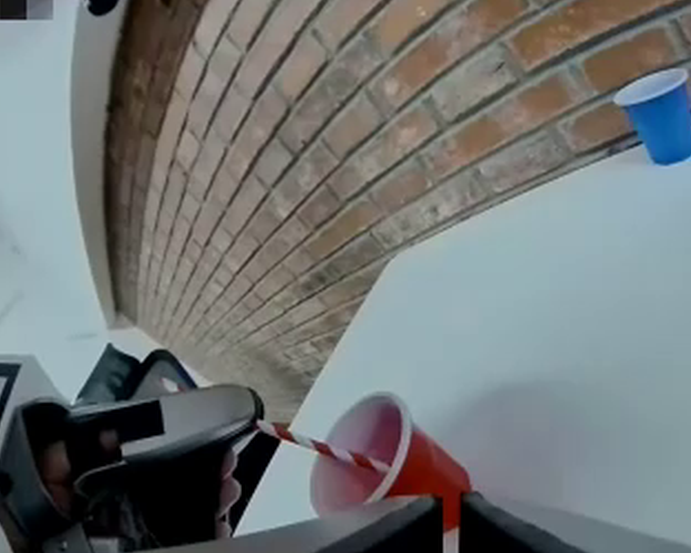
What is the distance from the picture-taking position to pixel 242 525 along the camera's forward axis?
37.1 centimetres

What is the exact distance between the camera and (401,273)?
556 millimetres

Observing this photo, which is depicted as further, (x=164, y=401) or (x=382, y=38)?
(x=382, y=38)

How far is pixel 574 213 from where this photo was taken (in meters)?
0.305

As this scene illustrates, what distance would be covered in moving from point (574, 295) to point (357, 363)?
0.287 metres

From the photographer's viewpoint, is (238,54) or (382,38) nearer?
(382,38)

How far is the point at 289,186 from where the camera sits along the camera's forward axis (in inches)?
27.04

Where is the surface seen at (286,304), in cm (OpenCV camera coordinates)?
(-17.6, 8.0, 103.1)

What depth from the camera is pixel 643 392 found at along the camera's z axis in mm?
129

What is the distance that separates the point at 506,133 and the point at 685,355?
36.5cm

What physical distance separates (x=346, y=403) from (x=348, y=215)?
14.91 inches

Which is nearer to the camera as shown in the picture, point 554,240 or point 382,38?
point 554,240

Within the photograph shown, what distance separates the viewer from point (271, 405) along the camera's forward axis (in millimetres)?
2164

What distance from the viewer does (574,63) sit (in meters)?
0.298

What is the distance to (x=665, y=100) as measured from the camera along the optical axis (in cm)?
19.4

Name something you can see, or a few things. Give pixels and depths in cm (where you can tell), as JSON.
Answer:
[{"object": "cup", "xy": [404, 463], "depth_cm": 14.9}, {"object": "straw", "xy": [315, 447]}]

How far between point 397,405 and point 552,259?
0.702 ft

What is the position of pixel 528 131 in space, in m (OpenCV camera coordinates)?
(0.223, -0.197, 0.379)
